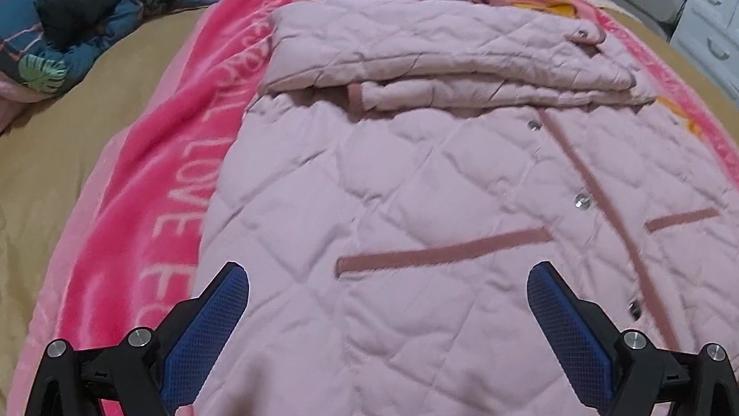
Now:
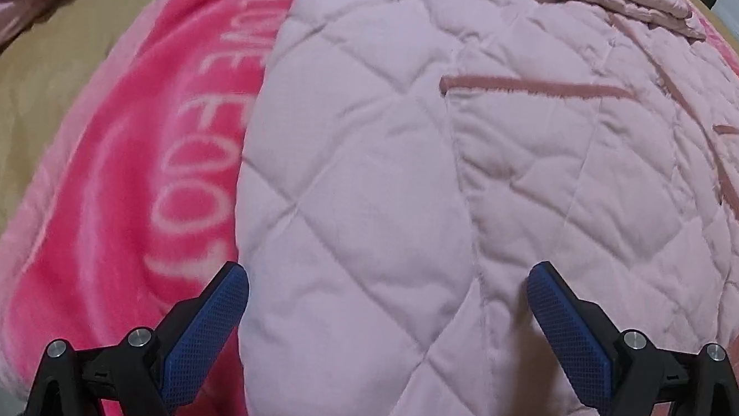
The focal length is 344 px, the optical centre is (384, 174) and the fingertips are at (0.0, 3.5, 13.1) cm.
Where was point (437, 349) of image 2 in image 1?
out of view
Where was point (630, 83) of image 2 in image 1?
[541, 213]
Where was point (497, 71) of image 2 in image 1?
[390, 243]
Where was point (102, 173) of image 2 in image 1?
[91, 326]
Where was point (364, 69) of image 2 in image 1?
[271, 260]
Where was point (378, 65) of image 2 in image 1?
[281, 257]
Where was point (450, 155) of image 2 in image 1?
[338, 336]
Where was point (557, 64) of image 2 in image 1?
[455, 219]
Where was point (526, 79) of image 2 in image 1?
[415, 249]
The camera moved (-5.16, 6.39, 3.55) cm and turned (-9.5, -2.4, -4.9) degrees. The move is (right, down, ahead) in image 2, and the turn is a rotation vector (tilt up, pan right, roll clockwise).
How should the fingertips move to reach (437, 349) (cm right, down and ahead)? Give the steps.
Same point in image 1: out of view, so can't triangulate
Estimated depth ~ 10.0 cm
Right of the camera ~ 1.7 cm
Down from the camera ~ 5.7 cm
Offset = (right, down, depth) - fingertips = (1.7, 5.7, 10.0) - (0.0, 3.5, 13.1) = (1.7, 2.2, -3.1) cm
If I closed now, would that point be between the fingertips? maybe
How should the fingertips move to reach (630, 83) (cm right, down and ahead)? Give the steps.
Same point in image 1: (541, 213)
Lens distortion: too large to triangulate
Estimated depth ~ 19.0 cm
Right of the camera ~ 17.3 cm
Down from the camera ~ -6.4 cm
Offset = (right, down, depth) - fingertips = (17.3, -6.4, 19.0) - (0.0, 3.5, 13.1) = (17.3, -9.9, 5.9) cm
If I closed now, would that point be between the fingertips? no
